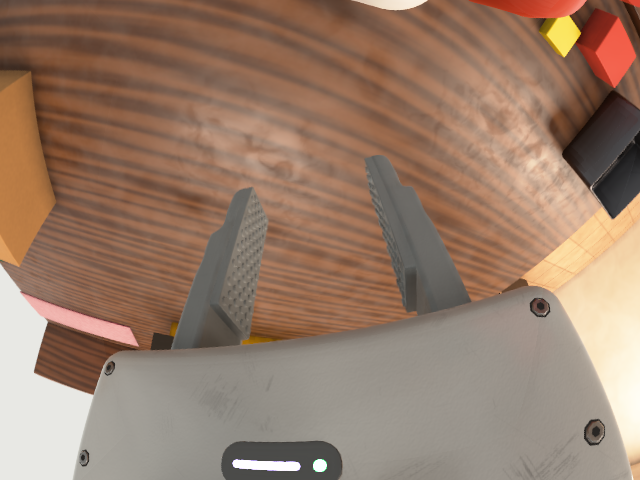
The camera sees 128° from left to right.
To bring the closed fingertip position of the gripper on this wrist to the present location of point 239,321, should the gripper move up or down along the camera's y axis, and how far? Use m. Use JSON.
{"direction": "down", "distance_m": 0.057}

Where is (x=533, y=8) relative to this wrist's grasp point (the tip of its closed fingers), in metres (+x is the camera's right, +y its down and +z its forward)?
(0.051, -0.022, -0.107)

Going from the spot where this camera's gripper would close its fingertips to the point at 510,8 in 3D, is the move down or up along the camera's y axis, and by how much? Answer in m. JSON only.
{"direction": "up", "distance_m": 0.026}

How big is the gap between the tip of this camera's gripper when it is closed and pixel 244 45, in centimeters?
21.8

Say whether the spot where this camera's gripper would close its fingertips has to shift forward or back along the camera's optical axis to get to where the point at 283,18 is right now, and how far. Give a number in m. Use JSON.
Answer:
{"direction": "forward", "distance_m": 0.085}

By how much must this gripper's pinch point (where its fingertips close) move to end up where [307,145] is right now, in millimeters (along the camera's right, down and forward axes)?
(-13, -92, 211)

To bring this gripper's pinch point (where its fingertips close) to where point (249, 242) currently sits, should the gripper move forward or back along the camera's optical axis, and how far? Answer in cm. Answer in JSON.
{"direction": "back", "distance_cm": 2.8}

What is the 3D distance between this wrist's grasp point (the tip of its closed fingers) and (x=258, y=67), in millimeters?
213

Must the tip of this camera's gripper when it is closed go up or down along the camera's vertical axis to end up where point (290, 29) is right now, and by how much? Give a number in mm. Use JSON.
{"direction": "up", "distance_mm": 187}

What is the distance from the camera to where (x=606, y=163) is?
10.63 inches

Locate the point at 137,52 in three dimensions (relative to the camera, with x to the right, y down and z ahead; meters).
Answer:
(-0.206, -0.212, 0.228)

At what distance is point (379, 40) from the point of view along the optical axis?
0.251 meters

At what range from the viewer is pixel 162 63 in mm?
246

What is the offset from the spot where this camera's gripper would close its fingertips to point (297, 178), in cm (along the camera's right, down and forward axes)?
(-2.8, -5.7, 25.2)

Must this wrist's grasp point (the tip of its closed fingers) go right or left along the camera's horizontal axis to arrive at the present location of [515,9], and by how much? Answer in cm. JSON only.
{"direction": "right", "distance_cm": 5.0}

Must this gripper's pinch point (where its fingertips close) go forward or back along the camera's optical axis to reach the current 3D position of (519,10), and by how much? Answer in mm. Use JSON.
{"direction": "back", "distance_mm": 103}

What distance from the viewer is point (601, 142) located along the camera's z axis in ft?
0.908
